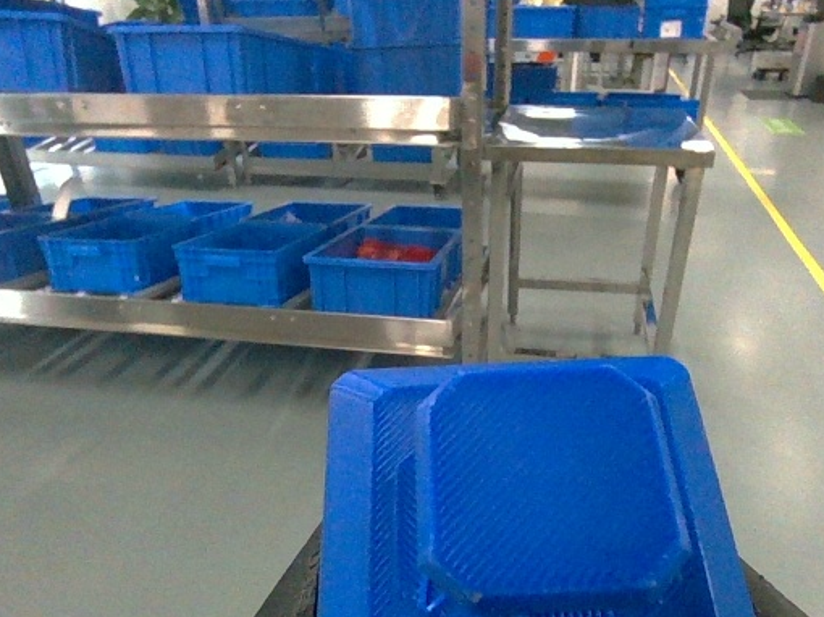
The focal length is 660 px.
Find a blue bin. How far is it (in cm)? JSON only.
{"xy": [538, 600], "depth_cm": 6.2}
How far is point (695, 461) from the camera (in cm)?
7.1
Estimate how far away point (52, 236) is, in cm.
195.7
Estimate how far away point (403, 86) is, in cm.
189.5
